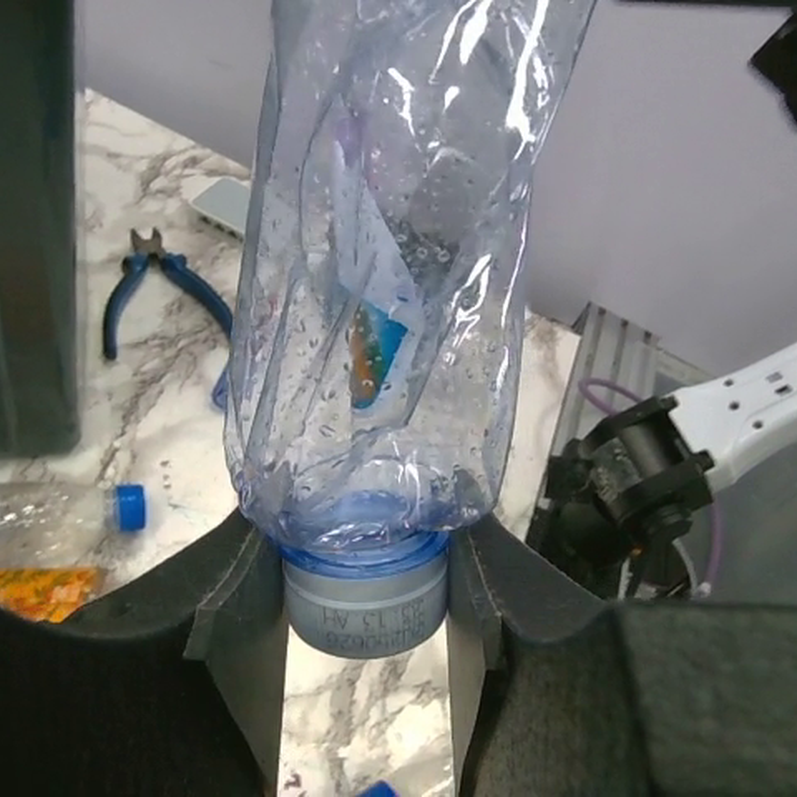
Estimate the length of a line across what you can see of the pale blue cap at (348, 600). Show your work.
Actual size ~ 2.7 cm
Endpoints: (286, 606), (446, 592)
Apparent size = sqrt((446 - 286)**2 + (606 - 592)**2) = 161 px
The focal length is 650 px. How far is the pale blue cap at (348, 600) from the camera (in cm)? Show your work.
Depth = focal length * actual size / apparent size = 650 * 2.7 / 161 = 10.9 cm
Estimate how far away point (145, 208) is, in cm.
63.4
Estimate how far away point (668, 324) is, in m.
0.728
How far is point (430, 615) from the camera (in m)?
0.108
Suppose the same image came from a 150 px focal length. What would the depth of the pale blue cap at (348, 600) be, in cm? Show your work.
Depth = focal length * actual size / apparent size = 150 * 2.7 / 161 = 2.5 cm
